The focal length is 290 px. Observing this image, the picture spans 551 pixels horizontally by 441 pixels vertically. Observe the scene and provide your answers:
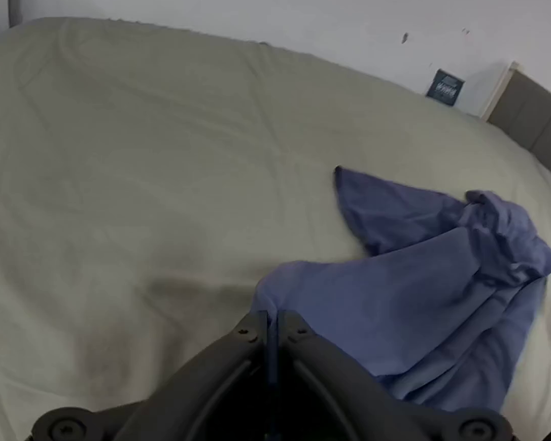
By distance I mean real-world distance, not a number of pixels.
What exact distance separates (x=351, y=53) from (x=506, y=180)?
733 mm

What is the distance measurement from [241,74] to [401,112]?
1.456 ft

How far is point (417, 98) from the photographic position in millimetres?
893

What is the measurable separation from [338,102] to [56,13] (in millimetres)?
1152

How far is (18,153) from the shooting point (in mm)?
251

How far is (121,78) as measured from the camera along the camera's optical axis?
0.422 metres

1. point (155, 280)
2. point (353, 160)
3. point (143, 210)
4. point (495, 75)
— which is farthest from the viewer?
point (495, 75)

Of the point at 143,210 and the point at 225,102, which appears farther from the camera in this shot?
the point at 225,102

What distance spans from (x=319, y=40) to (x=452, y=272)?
3.201ft

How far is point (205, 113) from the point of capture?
1.350ft

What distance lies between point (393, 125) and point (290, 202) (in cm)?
43.0

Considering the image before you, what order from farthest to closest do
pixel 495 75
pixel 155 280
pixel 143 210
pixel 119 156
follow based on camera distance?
1. pixel 495 75
2. pixel 119 156
3. pixel 143 210
4. pixel 155 280

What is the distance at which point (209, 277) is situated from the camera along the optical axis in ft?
0.795

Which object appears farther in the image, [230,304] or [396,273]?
[396,273]

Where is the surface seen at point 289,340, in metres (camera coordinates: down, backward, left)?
(0.038, -0.087, -0.004)

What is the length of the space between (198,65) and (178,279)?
502mm

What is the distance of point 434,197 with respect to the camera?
0.394 metres

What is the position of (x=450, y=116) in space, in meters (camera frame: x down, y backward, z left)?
(-0.360, -0.872, -0.639)

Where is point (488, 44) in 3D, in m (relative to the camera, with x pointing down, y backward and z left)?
(-0.772, -0.910, -0.989)

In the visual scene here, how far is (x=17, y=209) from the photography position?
0.212 meters

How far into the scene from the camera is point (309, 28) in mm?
888

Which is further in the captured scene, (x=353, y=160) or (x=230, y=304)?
(x=353, y=160)

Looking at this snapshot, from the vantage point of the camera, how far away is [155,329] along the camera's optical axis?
0.650ft
